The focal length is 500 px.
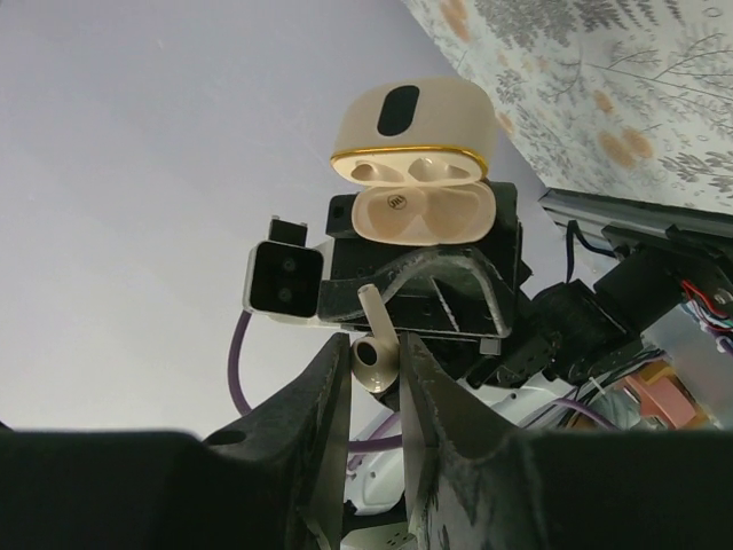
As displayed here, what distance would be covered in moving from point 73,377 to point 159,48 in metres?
0.541

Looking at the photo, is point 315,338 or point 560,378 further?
point 315,338

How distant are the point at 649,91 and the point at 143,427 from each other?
2.845 ft

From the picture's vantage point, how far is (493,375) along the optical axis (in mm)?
365

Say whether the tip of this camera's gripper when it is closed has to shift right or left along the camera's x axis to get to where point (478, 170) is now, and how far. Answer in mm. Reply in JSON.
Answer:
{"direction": "right", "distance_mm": 31}

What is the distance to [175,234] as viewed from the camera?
2.528ft

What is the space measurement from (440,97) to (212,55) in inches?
26.08

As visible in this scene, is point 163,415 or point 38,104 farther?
point 163,415

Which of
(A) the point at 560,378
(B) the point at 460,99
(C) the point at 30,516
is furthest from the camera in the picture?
(A) the point at 560,378

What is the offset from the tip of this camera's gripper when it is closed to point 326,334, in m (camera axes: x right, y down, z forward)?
(-0.067, 0.076, 0.658)

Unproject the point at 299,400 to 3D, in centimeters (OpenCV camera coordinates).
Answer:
(-1.2, 2.3, 9.1)

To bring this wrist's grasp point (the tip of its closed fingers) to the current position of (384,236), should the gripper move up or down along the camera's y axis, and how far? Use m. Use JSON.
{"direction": "up", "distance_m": 0.034}

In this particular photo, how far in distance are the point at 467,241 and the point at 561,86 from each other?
302mm

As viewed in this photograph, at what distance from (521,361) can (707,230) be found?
168 mm

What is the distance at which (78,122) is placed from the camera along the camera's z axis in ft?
2.400

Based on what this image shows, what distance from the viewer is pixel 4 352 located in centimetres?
81.6

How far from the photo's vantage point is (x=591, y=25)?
0.298 meters

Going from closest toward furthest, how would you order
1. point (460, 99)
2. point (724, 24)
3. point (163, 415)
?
point (460, 99) → point (724, 24) → point (163, 415)

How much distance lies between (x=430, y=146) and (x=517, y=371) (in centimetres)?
26.3

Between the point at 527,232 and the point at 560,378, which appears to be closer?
the point at 560,378

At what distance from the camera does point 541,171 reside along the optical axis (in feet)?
2.073

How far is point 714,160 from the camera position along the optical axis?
0.288m

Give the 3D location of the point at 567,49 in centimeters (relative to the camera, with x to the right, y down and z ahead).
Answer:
(14.1, -15.8, 34.4)

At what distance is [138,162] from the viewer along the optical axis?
2.444ft

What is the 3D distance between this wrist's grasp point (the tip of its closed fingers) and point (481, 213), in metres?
0.054

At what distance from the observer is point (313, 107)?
2.384 feet

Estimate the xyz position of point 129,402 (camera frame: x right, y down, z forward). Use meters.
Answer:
(-0.398, 0.215, 0.838)
